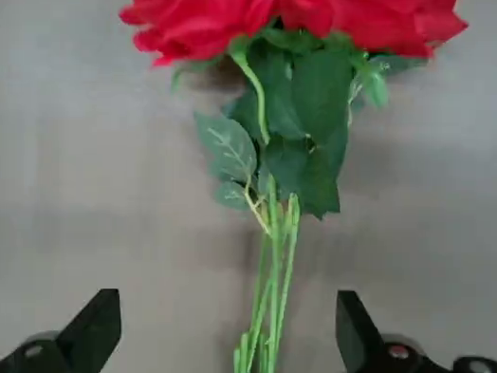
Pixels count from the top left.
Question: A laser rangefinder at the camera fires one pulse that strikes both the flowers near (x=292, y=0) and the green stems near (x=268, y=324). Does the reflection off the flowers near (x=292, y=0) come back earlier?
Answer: yes

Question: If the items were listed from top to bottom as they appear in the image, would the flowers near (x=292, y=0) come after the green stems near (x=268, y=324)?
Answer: no

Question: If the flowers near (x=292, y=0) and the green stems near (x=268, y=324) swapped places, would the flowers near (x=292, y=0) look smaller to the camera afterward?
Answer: yes

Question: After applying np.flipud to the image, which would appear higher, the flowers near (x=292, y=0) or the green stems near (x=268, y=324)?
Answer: the green stems

